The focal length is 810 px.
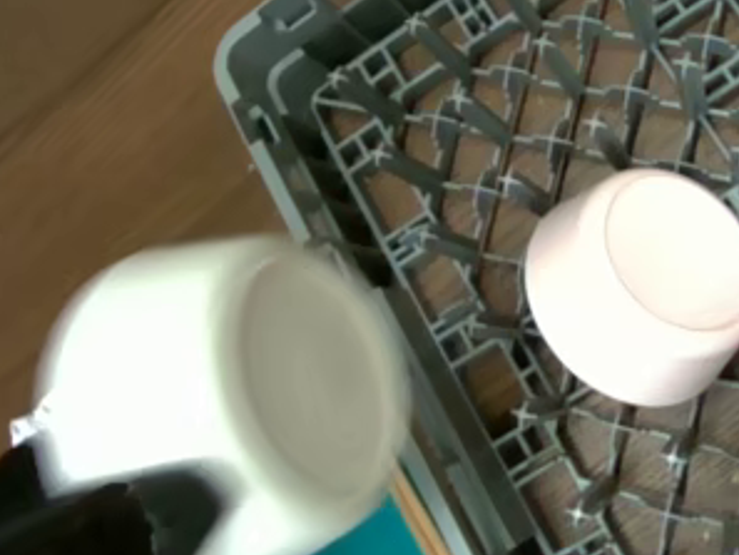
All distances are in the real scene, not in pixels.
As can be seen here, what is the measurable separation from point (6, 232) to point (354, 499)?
0.518 meters

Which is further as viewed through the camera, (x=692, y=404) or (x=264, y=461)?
(x=692, y=404)

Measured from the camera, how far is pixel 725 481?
42.1cm

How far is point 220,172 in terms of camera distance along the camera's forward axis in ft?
1.983

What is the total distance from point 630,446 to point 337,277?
0.244 metres

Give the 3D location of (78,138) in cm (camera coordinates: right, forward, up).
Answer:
(-21.7, 66.8, 10.8)

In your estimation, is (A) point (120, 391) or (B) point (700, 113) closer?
(A) point (120, 391)

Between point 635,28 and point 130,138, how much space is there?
15.27 inches

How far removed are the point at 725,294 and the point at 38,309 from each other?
20.17 inches

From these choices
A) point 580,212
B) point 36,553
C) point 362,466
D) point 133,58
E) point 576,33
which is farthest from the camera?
point 133,58

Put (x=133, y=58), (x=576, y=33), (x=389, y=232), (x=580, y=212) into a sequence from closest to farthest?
(x=580, y=212) → (x=576, y=33) → (x=389, y=232) → (x=133, y=58)

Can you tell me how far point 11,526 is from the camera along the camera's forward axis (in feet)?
0.792

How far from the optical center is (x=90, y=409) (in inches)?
9.77

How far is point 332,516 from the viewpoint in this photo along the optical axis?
25.0 centimetres

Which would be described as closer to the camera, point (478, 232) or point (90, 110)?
point (478, 232)

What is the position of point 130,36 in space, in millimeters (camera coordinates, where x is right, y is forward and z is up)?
(-178, 655, 185)

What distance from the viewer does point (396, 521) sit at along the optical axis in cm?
51.4

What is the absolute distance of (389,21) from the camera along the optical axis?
0.515 metres

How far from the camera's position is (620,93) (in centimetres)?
45.4

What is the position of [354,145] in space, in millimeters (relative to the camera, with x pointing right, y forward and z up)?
(-8, 540, 87)

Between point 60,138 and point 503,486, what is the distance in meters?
0.441

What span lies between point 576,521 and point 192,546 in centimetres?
28.3

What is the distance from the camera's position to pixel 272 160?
1.516 ft
